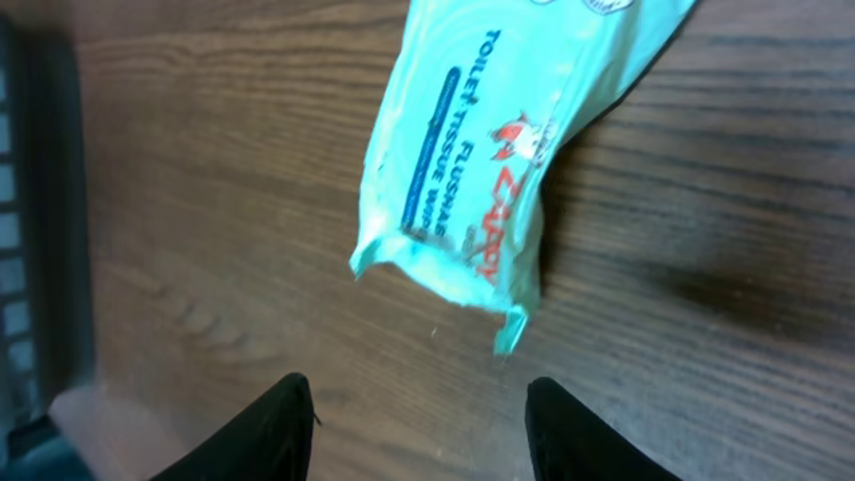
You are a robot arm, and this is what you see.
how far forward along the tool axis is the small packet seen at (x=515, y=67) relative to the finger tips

Close to 4 centimeters.

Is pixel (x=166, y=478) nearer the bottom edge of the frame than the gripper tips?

Yep.

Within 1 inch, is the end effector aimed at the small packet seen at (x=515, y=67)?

nope

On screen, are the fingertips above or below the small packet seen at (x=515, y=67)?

The fingertips appear below the small packet seen at (x=515, y=67) in the photo.

